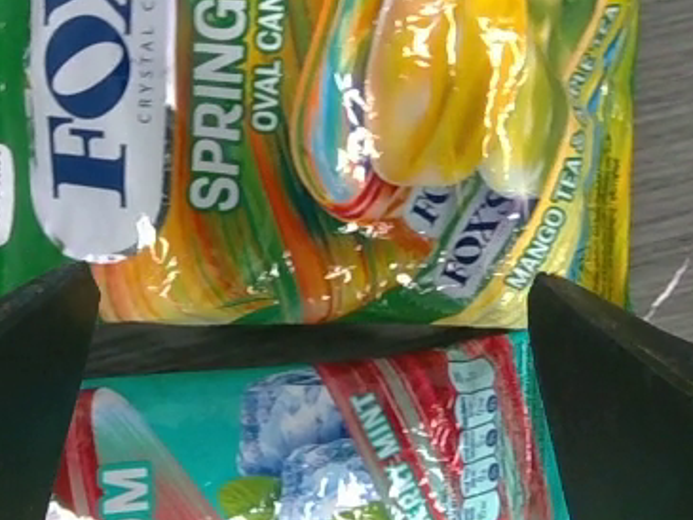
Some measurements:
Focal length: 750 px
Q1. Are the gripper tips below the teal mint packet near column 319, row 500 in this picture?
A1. No.

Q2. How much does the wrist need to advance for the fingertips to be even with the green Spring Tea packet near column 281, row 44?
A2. 0.039 m.

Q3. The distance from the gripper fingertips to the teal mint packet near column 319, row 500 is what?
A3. 0.054 m.

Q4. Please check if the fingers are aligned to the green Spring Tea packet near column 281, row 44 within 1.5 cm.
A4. No.

